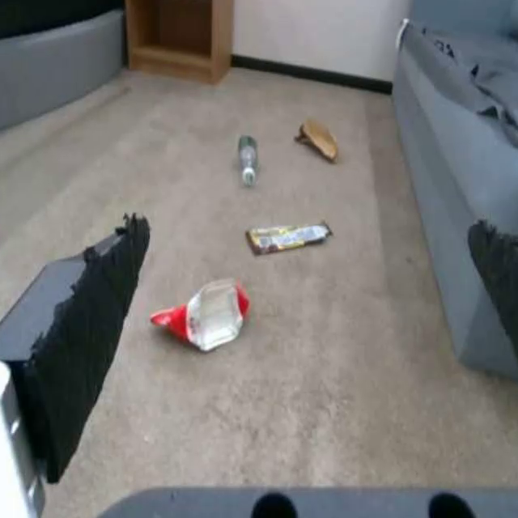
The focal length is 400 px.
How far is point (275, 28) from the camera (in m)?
1.927
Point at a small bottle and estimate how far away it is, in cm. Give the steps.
Position in the image: (248, 159)
Edge pixels: (248, 135), (248, 186)
Apparent span = 186 - 135 = 51 px
Physical span: about 14.0 cm
Depth = focal length * physical span / apparent span = 400 * 14.0 / 51 = 109.8 cm
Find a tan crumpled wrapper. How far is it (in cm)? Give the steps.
Position in the image: (318, 139)
Edge pixels: (300, 126), (338, 151)
Apparent span = sqrt((338 - 300)^2 + (151 - 126)^2) = 45 px
Physical span: about 14.9 cm
Depth = focal length * physical span / apparent span = 400 * 14.9 / 45 = 132.4 cm
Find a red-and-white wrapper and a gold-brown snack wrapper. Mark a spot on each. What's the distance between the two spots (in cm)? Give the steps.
Red-and-white wrapper: pixel (205, 315), depth: about 63.7 cm
Gold-brown snack wrapper: pixel (288, 238), depth: about 90.2 cm
Offset in the image plane: about 16.8 cm
Depth offset = 90.2 - 63.7 = 26.5 cm
Distance = sqrt(offset in the image plane^2 + depth offset^2) = sqrt(16.8^2 + 26.5^2) = 31.4 cm
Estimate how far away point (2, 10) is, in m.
1.126
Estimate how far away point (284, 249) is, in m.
0.879
